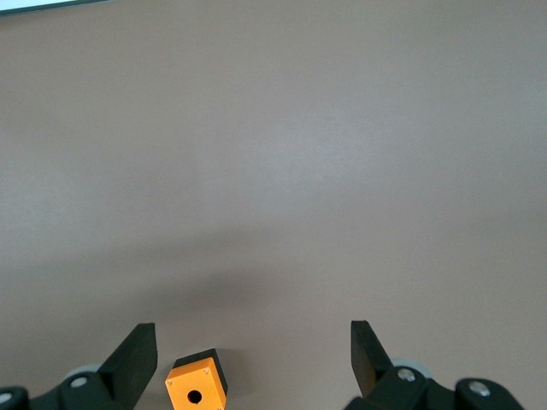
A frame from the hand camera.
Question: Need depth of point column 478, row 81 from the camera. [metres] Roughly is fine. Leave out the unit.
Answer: 0.55

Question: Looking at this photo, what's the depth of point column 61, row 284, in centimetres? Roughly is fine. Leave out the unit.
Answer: 55

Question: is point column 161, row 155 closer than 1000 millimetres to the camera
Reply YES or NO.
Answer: YES

